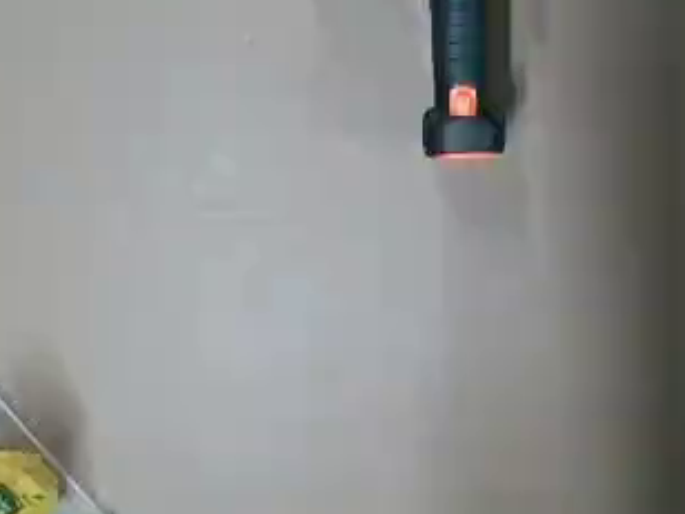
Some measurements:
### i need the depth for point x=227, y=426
roughly 61.3 cm

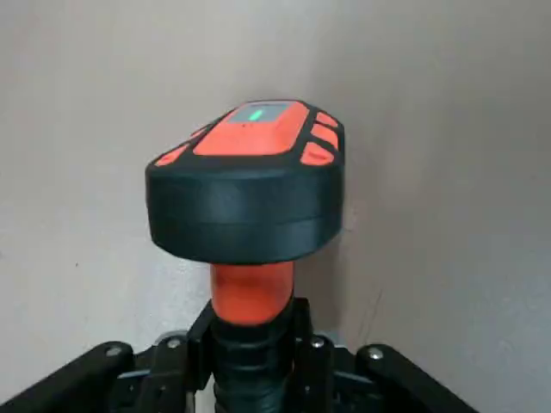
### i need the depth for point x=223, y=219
roughly 8.5 cm

